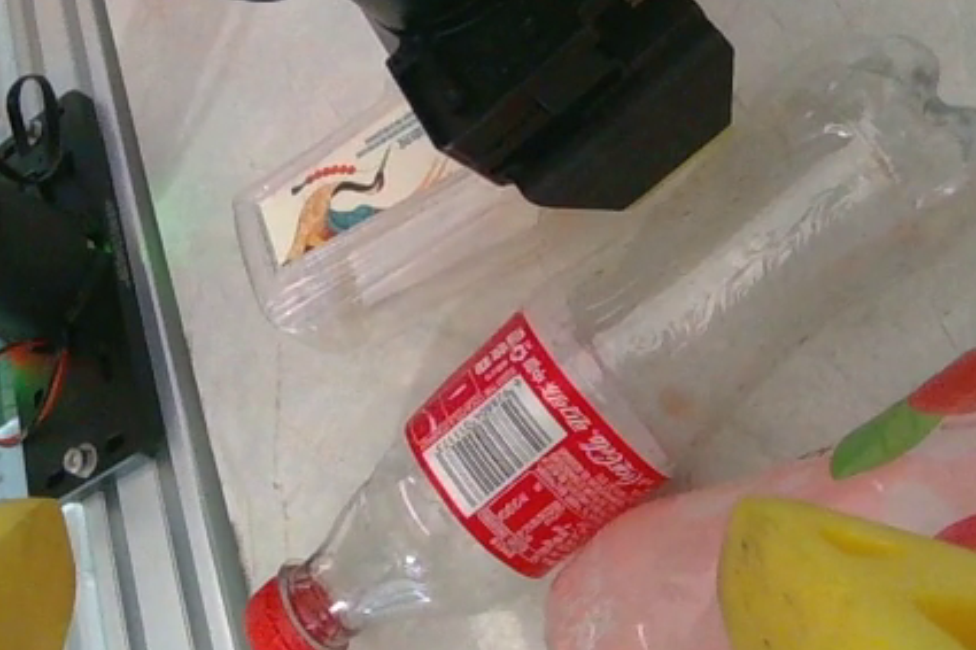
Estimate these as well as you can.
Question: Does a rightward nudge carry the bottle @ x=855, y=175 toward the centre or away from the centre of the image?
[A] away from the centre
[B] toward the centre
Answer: [A]

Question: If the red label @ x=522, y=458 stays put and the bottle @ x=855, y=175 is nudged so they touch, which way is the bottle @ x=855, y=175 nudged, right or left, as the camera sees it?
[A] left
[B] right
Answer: [A]

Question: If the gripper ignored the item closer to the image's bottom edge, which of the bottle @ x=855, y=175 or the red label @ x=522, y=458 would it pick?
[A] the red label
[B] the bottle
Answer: [B]

